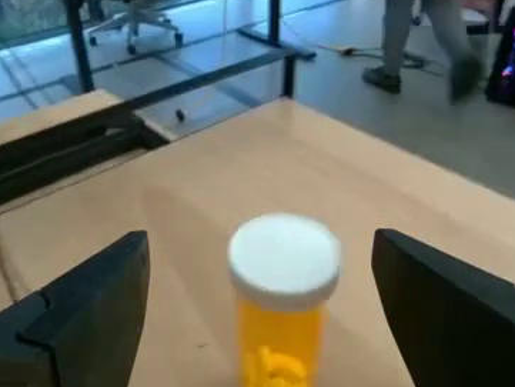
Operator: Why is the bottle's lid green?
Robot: The bottle's lid is actually white, not green.
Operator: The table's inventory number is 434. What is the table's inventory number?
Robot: It's 434.
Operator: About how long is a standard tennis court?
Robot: A standard tennis court is about 23.8 metres long.
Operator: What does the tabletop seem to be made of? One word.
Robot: Wood
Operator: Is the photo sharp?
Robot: No, the image is rather soft and blurry.
